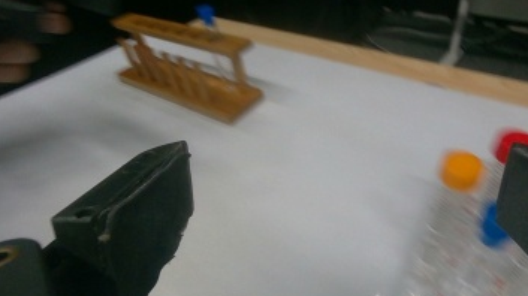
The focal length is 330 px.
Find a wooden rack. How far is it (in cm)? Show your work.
Position in the image: (219, 96)
Edges: (176, 102), (195, 28)
Span in pixels = √((195 − 176)² + (102 − 28)²) = 76 px
Real span ≈ 10.1 cm
Distance = focal length × real span / span in pixels = 330 × 10.1 / 76 = 43.9 cm
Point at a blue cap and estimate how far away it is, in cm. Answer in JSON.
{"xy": [204, 9], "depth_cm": 38.2}
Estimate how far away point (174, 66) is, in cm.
43.1
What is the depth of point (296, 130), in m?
0.39
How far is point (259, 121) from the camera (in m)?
0.41
